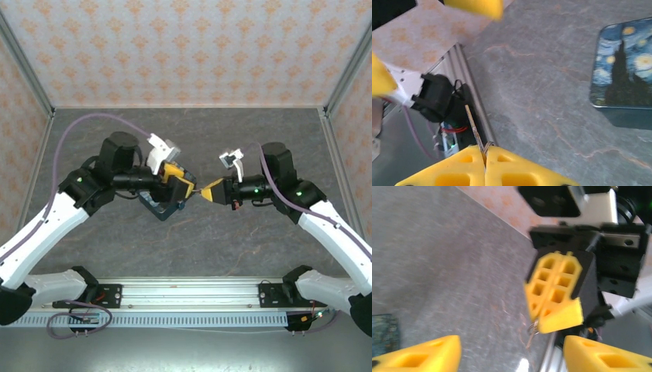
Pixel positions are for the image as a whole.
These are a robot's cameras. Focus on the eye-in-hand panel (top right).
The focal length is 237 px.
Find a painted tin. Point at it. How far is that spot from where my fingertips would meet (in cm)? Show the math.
Where the fingertips would meet: pixel (487, 158), depth ≈ 9.3 cm
Painted tin: pixel (635, 66), depth ≈ 28.5 cm
Ahead = object depth - fingertip depth = 28.5 - 9.3 = 19.2 cm
Right of the fingertips ≈ 18.1 cm
Down from the fingertips ≈ -4.0 cm
Distance = √(ahead² + right² + down²) = √(19.2² + 18.1² + (-4.0)²) = 26.7 cm
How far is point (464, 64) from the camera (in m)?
0.699
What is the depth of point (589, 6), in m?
0.489
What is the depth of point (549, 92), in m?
0.445
